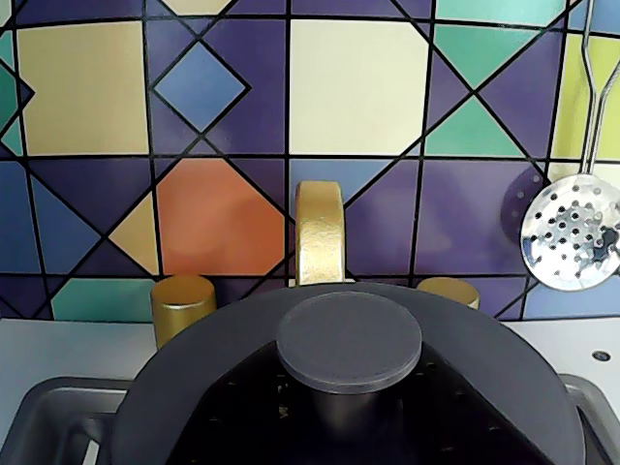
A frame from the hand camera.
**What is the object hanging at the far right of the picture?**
It is a shiny metal skimmer or slotted utensil with a round, perforated head.

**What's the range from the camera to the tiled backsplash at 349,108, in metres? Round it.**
0.25 m

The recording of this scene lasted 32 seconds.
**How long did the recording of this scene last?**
32 seconds

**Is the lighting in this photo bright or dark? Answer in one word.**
Bright

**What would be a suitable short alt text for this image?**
A dark gripper in front of a colorful tiled wall, with a perforated metal utensil hanging on the right.

